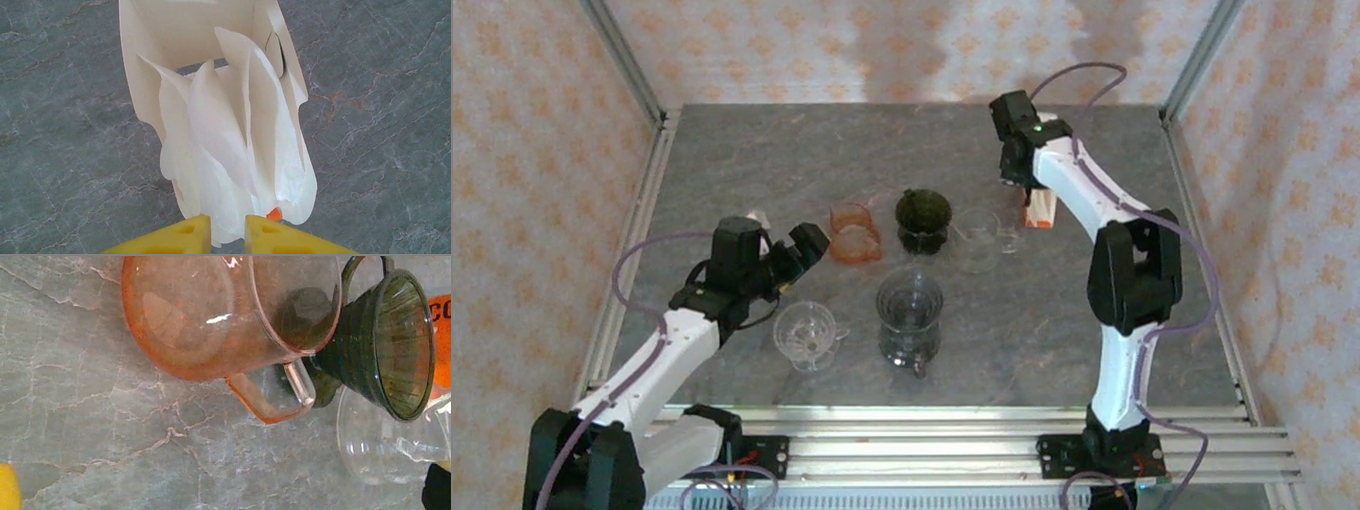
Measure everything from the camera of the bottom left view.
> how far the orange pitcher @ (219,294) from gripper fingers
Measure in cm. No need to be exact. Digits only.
14
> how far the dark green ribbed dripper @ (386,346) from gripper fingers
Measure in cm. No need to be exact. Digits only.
27
